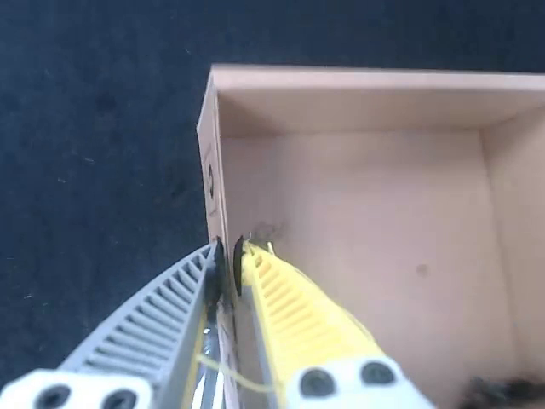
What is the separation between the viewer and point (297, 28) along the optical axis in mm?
219

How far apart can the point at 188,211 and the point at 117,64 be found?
94 millimetres

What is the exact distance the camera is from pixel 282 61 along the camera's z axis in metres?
0.216

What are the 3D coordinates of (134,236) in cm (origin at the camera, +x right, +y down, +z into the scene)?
(-6.8, 2.0, 20.8)

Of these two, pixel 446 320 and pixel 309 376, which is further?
pixel 446 320

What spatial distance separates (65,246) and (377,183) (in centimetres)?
16.7

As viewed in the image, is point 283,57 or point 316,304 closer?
point 316,304

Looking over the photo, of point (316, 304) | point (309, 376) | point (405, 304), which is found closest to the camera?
point (309, 376)

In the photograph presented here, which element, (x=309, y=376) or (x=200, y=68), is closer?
(x=309, y=376)

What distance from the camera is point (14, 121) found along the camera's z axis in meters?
0.219

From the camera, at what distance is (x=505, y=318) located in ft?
0.648

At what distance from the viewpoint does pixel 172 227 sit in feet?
0.681

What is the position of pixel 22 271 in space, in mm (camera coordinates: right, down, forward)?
(-128, 38, 207)

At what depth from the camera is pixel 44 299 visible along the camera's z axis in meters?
0.205

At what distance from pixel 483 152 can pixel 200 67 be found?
161mm

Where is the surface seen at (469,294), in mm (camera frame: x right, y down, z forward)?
(104, 47, 195)

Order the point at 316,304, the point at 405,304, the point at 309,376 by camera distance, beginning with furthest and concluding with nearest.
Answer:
the point at 405,304, the point at 316,304, the point at 309,376

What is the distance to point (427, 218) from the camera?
19.7 centimetres

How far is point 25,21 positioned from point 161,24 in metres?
0.082

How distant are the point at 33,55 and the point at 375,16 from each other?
19.7 centimetres

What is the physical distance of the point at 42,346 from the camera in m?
0.202

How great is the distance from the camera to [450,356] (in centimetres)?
18.9

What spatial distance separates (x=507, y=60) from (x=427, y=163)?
8.1 centimetres
